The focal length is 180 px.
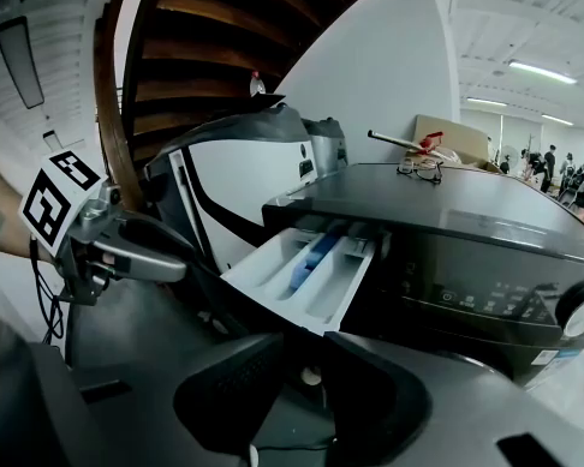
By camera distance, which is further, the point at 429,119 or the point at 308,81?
the point at 308,81

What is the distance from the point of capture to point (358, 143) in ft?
4.57

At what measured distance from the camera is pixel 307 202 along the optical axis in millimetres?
272

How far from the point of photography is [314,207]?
24.6 cm

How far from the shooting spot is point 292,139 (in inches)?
22.75

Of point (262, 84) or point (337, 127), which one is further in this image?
point (337, 127)

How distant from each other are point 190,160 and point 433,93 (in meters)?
1.62

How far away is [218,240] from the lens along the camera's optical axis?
24.58 inches

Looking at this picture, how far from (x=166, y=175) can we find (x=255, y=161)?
0.37 meters

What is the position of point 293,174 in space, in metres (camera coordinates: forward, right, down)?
(0.593, 0.004, -0.198)

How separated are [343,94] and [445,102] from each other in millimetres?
803

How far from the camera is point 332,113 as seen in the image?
4.498 feet

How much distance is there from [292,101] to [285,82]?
19.8 cm

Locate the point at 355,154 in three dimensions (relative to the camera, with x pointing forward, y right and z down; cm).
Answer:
(145.5, 54.0, -70.1)

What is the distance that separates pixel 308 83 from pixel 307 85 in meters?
0.02

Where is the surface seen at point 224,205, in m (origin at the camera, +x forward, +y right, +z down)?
(0.560, -0.215, -0.088)

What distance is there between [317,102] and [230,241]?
1.46 metres

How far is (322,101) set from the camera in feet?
4.44

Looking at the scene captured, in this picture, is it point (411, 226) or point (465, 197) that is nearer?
point (411, 226)

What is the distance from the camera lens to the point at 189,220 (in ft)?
2.06

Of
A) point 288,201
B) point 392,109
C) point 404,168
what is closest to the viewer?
point 288,201

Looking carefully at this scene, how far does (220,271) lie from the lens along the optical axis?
27.52 inches

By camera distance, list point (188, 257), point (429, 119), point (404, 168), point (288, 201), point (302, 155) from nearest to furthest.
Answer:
point (188, 257) < point (288, 201) < point (404, 168) < point (302, 155) < point (429, 119)
